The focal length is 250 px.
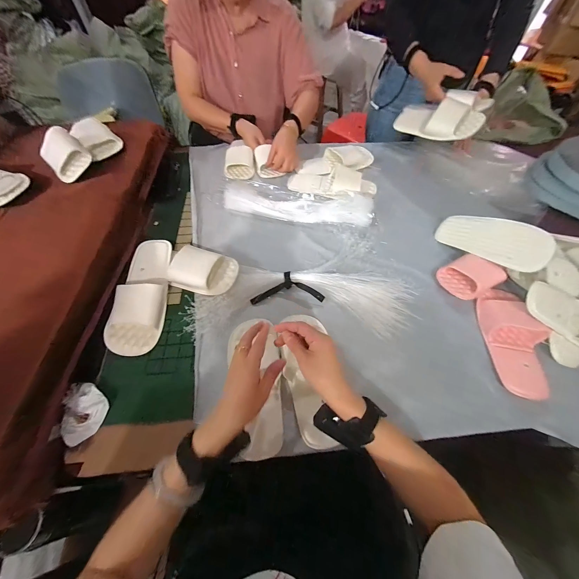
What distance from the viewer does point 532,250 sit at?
0.516 m

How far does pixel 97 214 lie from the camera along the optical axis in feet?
1.735

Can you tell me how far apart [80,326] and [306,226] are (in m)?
0.540

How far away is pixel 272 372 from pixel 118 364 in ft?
1.090

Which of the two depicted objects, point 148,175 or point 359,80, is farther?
point 359,80

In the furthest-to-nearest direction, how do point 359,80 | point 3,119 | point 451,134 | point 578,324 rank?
point 359,80 > point 3,119 > point 451,134 > point 578,324

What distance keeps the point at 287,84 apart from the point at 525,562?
144.5 centimetres

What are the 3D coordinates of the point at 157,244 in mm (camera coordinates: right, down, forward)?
(-309, -107, 582)

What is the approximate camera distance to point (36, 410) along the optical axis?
1.166ft

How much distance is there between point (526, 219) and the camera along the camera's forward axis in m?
0.739

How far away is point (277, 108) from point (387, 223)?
0.598 metres

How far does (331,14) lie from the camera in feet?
4.713

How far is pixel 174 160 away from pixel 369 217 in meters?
0.632

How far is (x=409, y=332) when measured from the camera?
1.676 feet

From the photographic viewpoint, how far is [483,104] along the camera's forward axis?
67.7cm

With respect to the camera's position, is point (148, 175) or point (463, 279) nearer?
point (463, 279)

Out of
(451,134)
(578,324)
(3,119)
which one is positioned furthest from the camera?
(3,119)

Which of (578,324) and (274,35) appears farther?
(274,35)

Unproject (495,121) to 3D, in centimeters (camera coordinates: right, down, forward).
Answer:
(94.3, -76.8, 113.3)

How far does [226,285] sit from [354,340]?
29.7 cm

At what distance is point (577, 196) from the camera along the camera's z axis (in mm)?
703

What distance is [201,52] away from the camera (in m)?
0.775

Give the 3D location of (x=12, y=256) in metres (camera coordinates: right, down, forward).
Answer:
(-0.563, -0.067, 0.505)
